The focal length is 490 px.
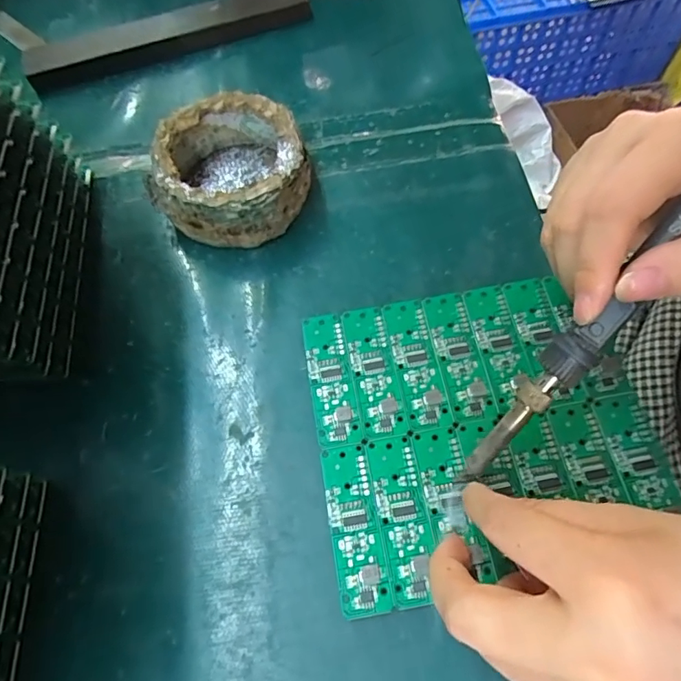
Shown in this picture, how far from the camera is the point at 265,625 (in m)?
0.208

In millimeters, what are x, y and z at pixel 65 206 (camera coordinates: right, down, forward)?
(-158, -78, 284)

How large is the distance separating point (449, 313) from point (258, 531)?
0.461 feet

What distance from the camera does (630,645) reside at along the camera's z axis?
0.419 feet

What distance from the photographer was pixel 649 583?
12.9 cm

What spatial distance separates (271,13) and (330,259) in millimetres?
218

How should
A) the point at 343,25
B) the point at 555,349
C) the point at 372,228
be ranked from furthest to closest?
the point at 343,25 > the point at 372,228 > the point at 555,349

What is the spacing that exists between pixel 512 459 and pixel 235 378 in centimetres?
14.2

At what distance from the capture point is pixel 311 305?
272 mm

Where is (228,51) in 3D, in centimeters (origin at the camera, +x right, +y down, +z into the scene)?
(-8.4, -21.8, 36.5)

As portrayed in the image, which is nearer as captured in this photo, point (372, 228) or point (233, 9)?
point (372, 228)

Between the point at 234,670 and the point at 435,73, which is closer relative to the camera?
the point at 234,670

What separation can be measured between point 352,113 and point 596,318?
0.230m

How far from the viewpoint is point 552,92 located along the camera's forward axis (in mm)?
1022

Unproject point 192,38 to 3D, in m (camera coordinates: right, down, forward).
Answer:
(-0.109, -0.224, 0.358)

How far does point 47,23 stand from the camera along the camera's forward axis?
38.7 cm

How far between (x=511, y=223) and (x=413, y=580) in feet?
0.664

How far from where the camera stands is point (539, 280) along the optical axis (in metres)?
0.254

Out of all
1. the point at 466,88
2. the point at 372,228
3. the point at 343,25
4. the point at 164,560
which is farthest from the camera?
the point at 343,25

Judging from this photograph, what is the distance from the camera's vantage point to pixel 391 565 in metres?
0.204

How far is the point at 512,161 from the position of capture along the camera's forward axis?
304 mm

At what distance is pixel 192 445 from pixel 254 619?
3.26 inches

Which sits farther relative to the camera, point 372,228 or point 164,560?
point 372,228
